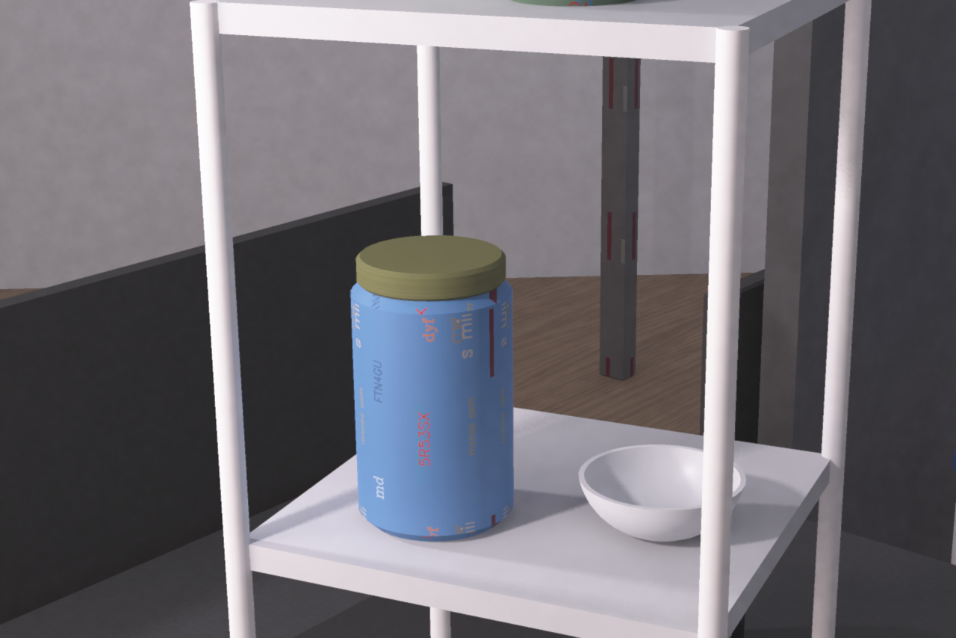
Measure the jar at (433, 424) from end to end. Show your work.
Physical span ≈ 16.5 cm
Edges: (429, 235), (437, 540)
Apparent span = √((437 − 429)² + (540 − 235)²) = 305 px
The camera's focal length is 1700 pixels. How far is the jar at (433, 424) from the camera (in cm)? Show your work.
Depth = focal length × physical span ÷ apparent span = 1700 × 16.5 ÷ 305 = 92.0 cm
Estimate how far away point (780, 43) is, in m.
2.106
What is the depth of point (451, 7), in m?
0.798
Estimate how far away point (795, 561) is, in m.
1.573
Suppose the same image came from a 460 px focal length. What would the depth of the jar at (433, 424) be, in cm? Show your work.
Depth = focal length × physical span ÷ apparent span = 460 × 16.5 ÷ 305 = 24.9 cm
